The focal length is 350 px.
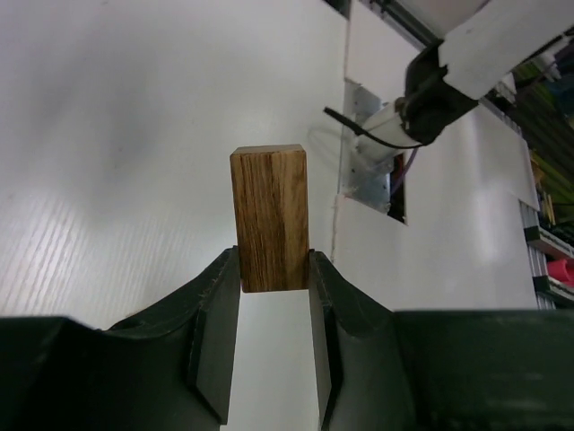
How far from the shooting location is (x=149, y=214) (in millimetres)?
313

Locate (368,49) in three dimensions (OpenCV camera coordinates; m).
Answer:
(0.132, -0.280, 0.590)

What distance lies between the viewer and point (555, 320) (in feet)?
0.111

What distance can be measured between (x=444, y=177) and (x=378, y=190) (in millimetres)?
190

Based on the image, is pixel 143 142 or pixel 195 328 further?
pixel 143 142

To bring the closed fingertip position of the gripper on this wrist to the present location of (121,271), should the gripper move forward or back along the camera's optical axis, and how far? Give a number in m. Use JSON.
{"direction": "forward", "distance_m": 0.137}

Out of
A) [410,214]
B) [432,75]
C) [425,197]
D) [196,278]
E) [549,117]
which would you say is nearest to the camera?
[196,278]

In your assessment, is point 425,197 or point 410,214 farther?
point 425,197

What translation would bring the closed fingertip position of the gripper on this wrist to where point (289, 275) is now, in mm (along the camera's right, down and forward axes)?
(6, 7, 1)

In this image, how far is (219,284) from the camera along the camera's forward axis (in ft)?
0.346

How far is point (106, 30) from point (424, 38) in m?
0.637

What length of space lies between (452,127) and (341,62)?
28.4 cm

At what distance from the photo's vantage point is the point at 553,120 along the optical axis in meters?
3.281

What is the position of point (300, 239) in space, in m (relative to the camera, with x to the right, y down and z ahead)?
(0.004, 0.010, 0.146)

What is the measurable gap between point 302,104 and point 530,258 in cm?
58.4

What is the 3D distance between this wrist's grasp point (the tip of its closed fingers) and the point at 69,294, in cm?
19.8

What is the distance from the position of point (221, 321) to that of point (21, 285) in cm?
22.1

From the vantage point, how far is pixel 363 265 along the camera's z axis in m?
0.439

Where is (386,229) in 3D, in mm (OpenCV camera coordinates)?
(132, 19, 483)

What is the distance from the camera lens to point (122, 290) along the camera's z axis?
0.282 m

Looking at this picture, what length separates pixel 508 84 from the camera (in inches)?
36.74

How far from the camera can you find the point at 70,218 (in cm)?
27.7

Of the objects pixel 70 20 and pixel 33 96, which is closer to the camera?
pixel 33 96

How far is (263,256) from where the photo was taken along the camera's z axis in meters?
0.147

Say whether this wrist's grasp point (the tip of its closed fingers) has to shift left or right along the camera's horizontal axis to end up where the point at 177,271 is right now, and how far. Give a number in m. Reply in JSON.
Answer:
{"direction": "left", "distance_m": 0.094}

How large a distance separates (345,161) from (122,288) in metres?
0.318

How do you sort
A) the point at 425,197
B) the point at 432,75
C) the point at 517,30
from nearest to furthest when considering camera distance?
the point at 517,30 → the point at 432,75 → the point at 425,197
